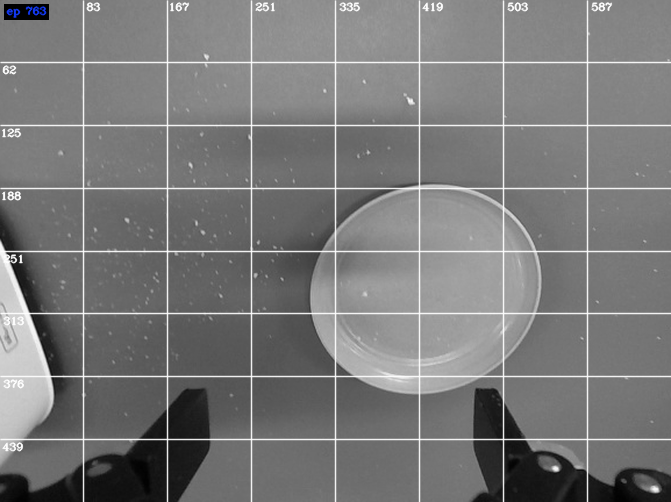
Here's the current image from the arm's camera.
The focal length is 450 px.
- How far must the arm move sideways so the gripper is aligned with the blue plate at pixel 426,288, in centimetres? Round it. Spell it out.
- right six centimetres
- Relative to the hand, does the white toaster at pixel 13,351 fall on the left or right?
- left
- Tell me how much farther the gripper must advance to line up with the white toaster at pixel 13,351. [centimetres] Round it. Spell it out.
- seventeen centimetres
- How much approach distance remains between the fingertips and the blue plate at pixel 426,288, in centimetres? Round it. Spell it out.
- twenty-four centimetres
